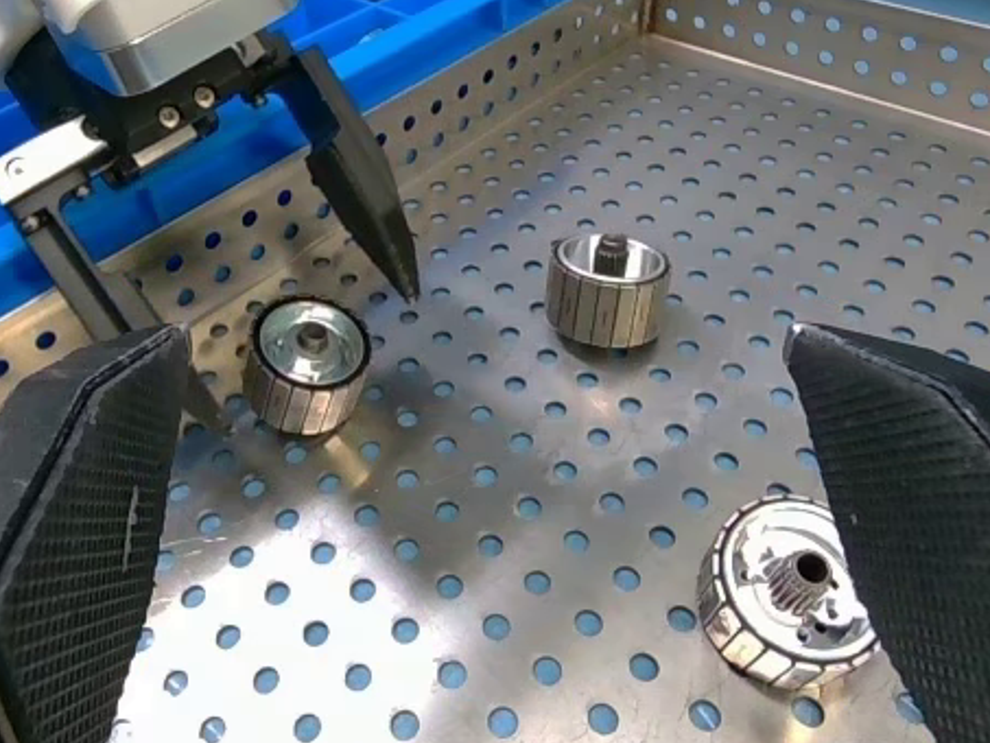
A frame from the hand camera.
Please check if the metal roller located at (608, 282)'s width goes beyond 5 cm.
no

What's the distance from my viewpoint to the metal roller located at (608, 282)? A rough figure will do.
roughly 24 cm

